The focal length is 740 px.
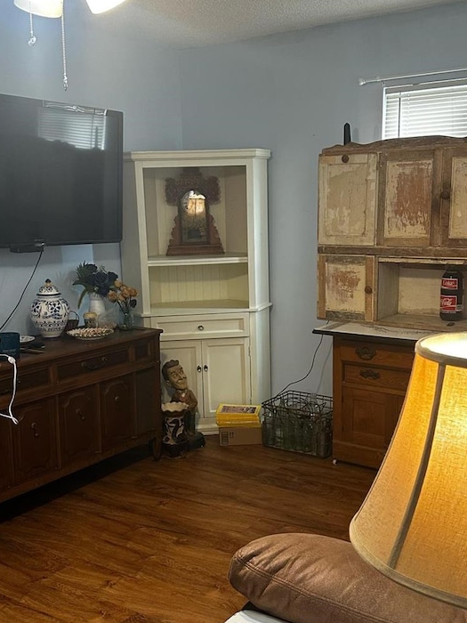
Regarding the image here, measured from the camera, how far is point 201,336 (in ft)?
14.8

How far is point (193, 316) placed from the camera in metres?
4.50

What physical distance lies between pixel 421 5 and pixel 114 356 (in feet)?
8.03

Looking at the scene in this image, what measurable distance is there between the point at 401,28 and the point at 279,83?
0.80 m

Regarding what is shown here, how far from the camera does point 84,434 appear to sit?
12.3 ft

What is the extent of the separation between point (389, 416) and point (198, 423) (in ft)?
4.21

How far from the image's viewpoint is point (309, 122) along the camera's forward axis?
4522mm

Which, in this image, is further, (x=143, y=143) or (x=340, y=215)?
(x=143, y=143)

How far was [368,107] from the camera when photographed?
4295 millimetres

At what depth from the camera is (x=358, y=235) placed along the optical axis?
13.0 feet

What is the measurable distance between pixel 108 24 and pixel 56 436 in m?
2.29

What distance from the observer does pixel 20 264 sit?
12.9ft

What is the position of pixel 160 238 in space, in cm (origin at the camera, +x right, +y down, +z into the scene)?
(-47, -47, 481)

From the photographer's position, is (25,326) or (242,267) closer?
(25,326)

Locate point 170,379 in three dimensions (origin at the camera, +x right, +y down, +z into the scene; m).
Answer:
(-0.37, 0.40, 4.38)

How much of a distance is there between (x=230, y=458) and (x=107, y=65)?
7.92ft

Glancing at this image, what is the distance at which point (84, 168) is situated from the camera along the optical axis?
3.99m

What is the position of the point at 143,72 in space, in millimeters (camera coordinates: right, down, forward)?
(-563, -1493, 4702)

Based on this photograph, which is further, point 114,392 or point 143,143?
point 143,143

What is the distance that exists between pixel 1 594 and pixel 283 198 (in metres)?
2.87

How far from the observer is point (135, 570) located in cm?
294
